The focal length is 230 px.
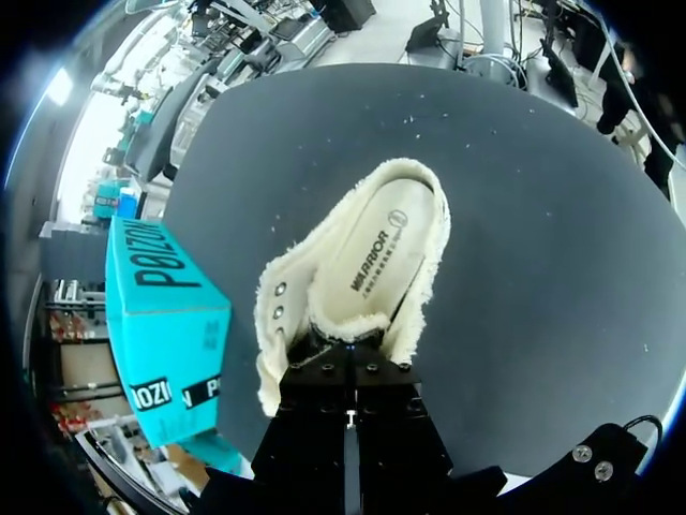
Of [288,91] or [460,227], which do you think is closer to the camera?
[460,227]

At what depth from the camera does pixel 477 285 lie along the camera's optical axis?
0.163 meters

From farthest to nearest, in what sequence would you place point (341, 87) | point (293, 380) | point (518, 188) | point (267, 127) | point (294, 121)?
point (267, 127) > point (294, 121) > point (341, 87) > point (518, 188) > point (293, 380)

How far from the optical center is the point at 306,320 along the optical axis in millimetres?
155

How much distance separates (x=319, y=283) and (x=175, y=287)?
225 mm

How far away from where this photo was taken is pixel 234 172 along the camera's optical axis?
0.298 m

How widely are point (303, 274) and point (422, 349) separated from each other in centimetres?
11.8

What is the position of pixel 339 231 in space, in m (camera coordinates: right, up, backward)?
(-0.010, 0.024, -0.155)

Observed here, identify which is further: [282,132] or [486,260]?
[282,132]

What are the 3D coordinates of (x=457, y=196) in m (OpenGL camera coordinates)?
(0.089, 0.059, -0.174)

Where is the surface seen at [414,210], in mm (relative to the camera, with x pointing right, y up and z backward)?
(44, 39, -154)

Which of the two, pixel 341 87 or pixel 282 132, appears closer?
pixel 341 87

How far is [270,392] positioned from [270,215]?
196 millimetres

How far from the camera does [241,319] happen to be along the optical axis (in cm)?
26.6

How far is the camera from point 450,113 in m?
0.176

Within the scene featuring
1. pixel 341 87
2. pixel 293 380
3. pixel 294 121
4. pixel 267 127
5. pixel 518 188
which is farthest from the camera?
pixel 267 127

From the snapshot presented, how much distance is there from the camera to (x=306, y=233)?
0.231 metres

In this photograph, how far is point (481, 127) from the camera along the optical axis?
0.536 ft

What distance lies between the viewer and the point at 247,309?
0.262 m

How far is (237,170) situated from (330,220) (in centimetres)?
24.9

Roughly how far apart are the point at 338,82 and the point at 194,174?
350 mm

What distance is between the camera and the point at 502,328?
0.152 meters

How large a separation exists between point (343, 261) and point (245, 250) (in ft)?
0.563
